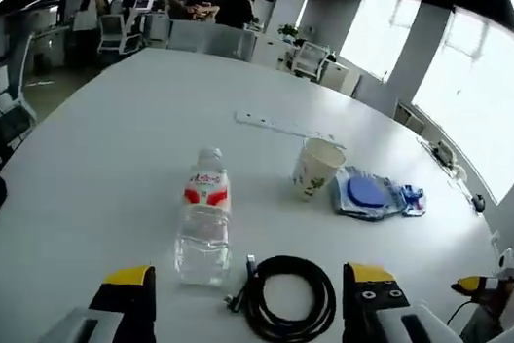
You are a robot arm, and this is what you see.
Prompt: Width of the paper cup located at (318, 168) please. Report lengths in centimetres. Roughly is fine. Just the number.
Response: 6

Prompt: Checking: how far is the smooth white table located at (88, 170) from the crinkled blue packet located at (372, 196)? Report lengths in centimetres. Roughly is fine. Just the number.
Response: 50

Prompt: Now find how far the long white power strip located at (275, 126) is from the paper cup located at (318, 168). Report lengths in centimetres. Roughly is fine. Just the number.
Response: 22

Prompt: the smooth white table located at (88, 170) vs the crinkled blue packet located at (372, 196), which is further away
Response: crinkled blue packet

